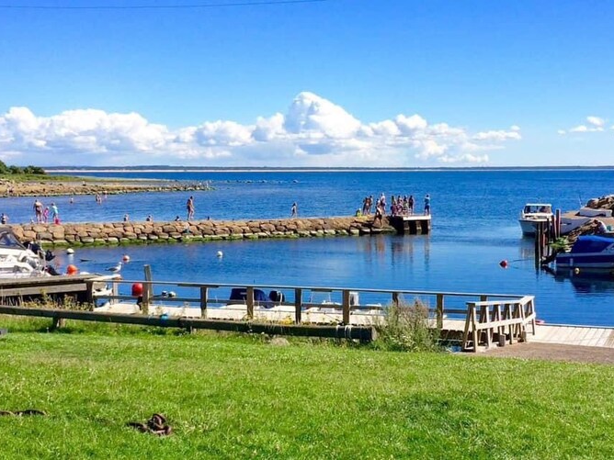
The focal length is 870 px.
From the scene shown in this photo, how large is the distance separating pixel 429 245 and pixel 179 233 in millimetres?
16329

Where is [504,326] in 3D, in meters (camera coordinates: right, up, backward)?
(3.83, -1.88, -16.78)

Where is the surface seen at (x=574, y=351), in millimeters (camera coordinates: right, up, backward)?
(4752, -2162, -15280)

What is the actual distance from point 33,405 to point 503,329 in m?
10.6

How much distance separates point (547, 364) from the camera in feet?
41.0

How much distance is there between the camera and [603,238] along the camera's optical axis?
41488 millimetres

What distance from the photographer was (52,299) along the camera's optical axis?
955 inches

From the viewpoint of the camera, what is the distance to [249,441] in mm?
7414

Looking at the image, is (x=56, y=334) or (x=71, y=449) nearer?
(x=71, y=449)

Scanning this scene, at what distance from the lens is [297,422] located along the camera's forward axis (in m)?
7.98

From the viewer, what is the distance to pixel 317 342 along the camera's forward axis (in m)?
16.2

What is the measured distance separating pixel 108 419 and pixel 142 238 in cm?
4904

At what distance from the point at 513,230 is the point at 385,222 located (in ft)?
36.5

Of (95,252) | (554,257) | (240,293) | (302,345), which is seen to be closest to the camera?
(302,345)

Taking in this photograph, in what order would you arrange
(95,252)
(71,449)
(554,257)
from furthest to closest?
(95,252) → (554,257) → (71,449)

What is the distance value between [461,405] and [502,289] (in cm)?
2820

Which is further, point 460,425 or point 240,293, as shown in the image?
point 240,293

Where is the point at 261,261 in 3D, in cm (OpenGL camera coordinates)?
(-240, -167, -4690)

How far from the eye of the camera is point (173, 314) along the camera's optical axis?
20.0 metres

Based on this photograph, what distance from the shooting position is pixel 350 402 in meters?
8.76

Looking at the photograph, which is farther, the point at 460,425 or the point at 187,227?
the point at 187,227

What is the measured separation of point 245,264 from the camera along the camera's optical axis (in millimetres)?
45258

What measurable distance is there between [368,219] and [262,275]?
23701mm
